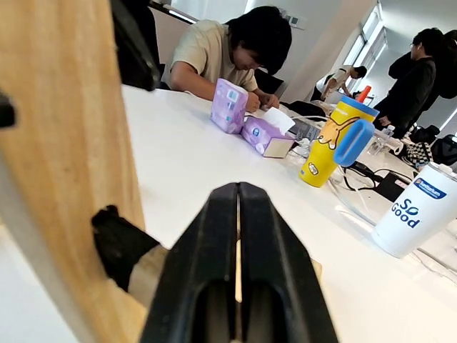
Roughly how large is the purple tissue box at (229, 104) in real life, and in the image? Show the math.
True span: about 12.3 cm
Opposite edges: (224, 130), (234, 84)
Apparent span = sqrt((234 - 224)^2 + (130 - 84)^2) = 47 px
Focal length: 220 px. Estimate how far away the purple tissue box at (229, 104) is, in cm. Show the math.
Distance from the camera = focal length * true span / apparent span = 220 * 12.3 / 47 = 57.6 cm
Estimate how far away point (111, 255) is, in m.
0.076
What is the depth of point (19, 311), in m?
0.152
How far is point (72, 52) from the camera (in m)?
0.069
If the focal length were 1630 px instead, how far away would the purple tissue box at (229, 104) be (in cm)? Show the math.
Distance from the camera = focal length * true span / apparent span = 1630 * 12.3 / 47 = 426.6 cm
